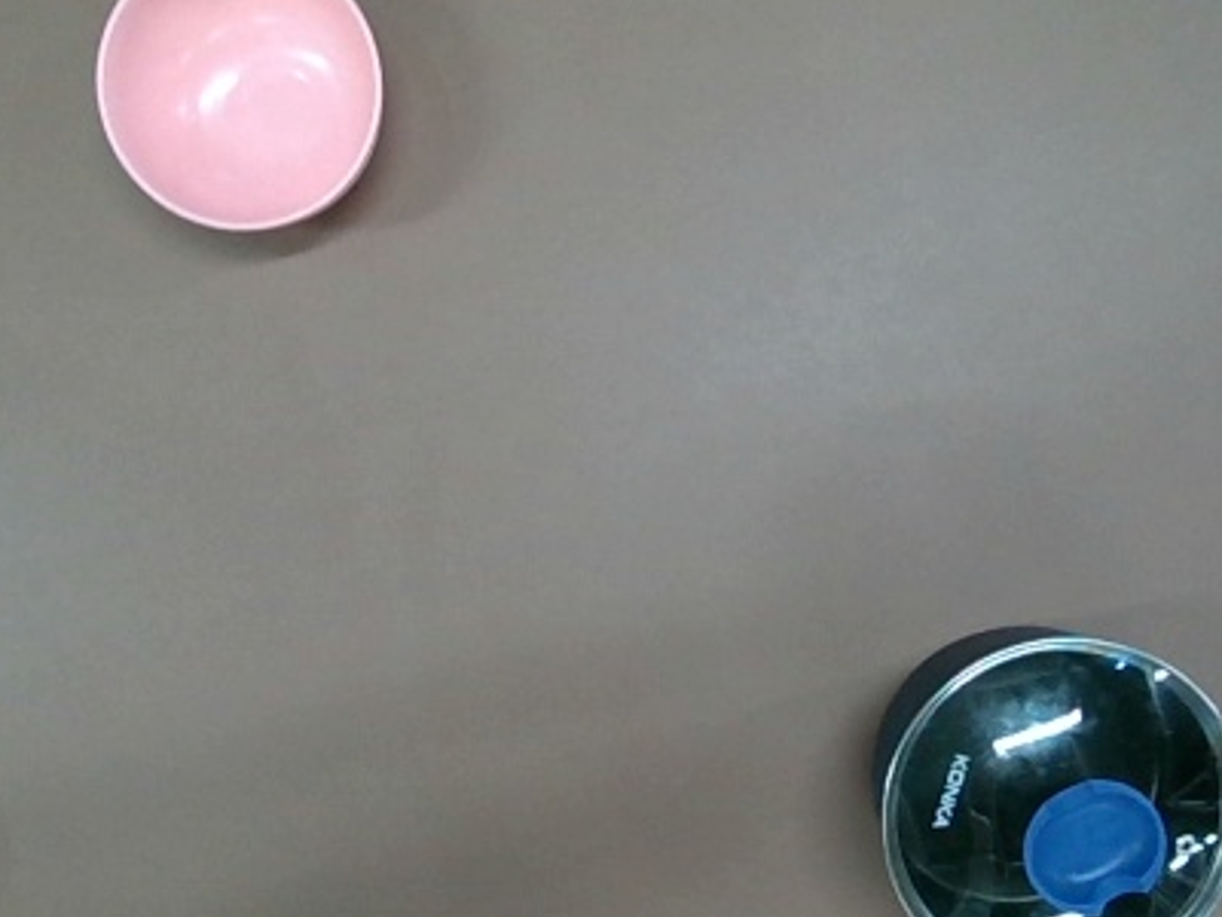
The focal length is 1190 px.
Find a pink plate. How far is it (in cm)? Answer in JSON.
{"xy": [239, 84], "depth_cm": 59.9}
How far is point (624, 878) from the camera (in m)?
0.642
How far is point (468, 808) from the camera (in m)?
0.639
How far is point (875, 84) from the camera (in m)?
0.604
